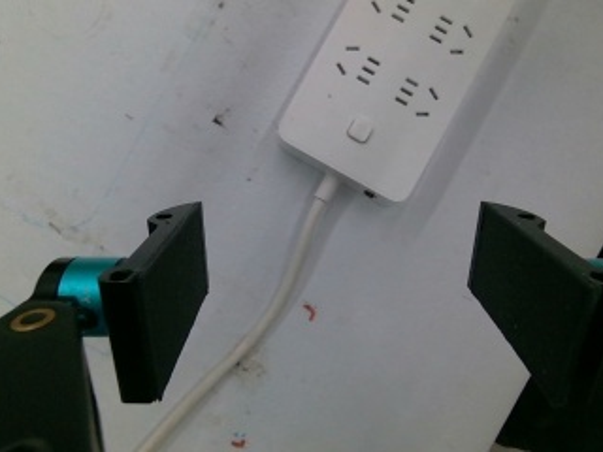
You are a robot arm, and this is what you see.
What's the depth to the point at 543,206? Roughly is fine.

approximately 26 cm

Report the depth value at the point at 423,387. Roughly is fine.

approximately 26 cm

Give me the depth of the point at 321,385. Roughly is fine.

approximately 26 cm

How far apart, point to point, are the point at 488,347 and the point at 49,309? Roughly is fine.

approximately 26 cm

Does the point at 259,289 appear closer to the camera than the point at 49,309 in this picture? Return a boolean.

false

